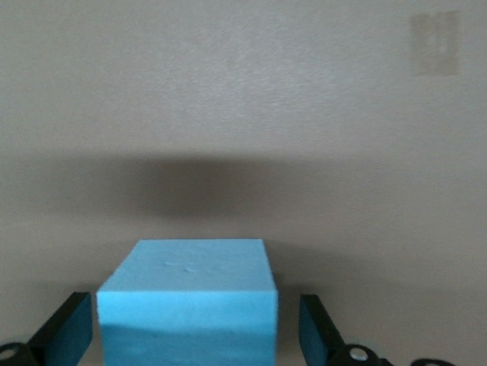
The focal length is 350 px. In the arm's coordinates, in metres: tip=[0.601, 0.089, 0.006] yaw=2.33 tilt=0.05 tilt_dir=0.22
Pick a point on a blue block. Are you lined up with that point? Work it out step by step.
Blue block: at (189, 305)
Where the gripper would land: (196, 301)
Gap right in the picture ≈ 0.002 m
Gap up in the picture ≈ 0.023 m
Picture right, in the arm's axes = (cos(yaw), sin(yaw)) = (cos(2.33), sin(2.33)) = (-0.688, 0.725)
Picture up, in the arm's axes = (-sin(yaw), cos(yaw)) = (-0.725, -0.688)
Move = gap right × picture right + gap up × picture up = 0.002 × (-0.688, 0.725) + 0.023 × (-0.725, -0.688) = (-0.018, -0.014) m
Goal = tip + move = (0.601, 0.089) + (-0.018, -0.014) = (0.583, 0.075) m
Distance to move = √((-0.018)² + (-0.014)²) = 0.023 m
Lined up (within 0.02 m)? 0.023 ≥ 0.02, so no
